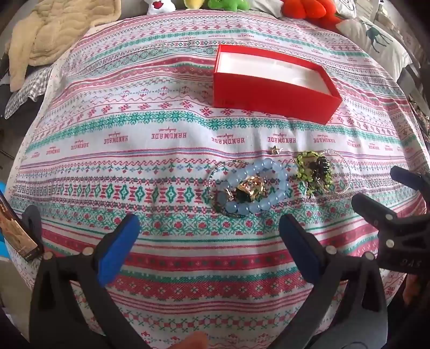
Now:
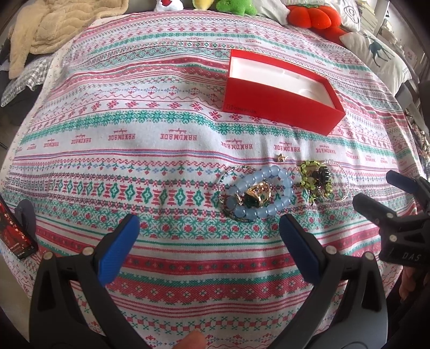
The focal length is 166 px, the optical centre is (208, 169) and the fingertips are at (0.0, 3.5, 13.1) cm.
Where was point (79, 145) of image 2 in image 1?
[78, 150]
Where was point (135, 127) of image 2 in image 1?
[127, 130]
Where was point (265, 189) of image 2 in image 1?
[259, 183]
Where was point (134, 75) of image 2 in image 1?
[127, 79]
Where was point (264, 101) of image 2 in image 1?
[253, 93]
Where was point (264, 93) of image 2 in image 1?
[255, 85]
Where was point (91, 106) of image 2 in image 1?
[87, 112]
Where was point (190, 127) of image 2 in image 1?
[180, 125]
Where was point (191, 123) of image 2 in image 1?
[181, 121]
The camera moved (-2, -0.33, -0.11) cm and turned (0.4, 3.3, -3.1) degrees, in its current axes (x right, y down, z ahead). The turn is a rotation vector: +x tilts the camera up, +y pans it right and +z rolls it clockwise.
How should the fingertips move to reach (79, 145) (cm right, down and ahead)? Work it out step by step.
Match in image 1: (78, 150)
Lens distortion: too large to triangulate
Estimated depth: about 17.4 cm
Right of the camera: about -17.4 cm
Down from the camera: about -3.2 cm
Offset = (right, down, depth) - fingertips = (-17.4, -3.2, 17.4) - (0.0, 3.5, 13.1) = (-17.4, -6.7, 4.3) cm
Would the fingertips close on that exact spot? no
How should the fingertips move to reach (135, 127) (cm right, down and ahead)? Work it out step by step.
Match in image 1: (127, 130)
Lens distortion: too large to triangulate
Estimated depth: about 17.5 cm
Right of the camera: about -8.4 cm
Down from the camera: about -4.8 cm
Offset = (right, down, depth) - fingertips = (-8.4, -4.8, 17.5) - (0.0, 3.5, 13.1) = (-8.4, -8.3, 4.4) cm
Would the fingertips close on that exact spot? no
